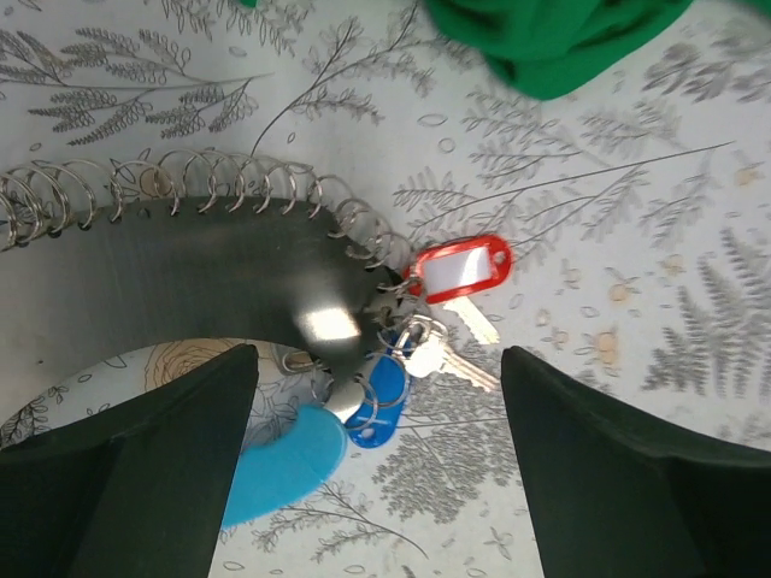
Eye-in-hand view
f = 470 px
Input: Assuming the camera doesn't move, which way should the green cloth at column 547, row 47 be pushed sideways so it sits in the horizontal centre of the image?
Output: Left.
Input: To put the red plastic tag at the green cloth at column 547, row 47, which way in the frame must it move? Answer with up or down.
Output: Up.
Input: Would the red plastic tag need to travel left to come in line with the gripper, which stays still?
Output: Yes.
Input: Does pushing the gripper 20 centimetres ahead make its fingertips undershoot the green cloth at column 547, row 47?
Output: No.
